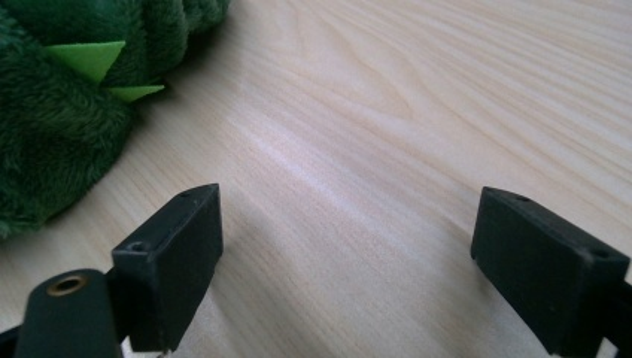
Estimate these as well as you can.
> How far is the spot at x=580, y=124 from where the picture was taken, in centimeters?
around 12.9cm
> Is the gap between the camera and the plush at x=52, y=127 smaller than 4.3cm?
no
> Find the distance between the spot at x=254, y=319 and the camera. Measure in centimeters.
around 9.4cm
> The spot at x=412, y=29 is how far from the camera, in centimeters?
around 15.6cm
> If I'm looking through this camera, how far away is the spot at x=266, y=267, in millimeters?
around 101mm
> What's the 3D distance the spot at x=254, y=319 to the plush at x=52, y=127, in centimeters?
around 8.3cm
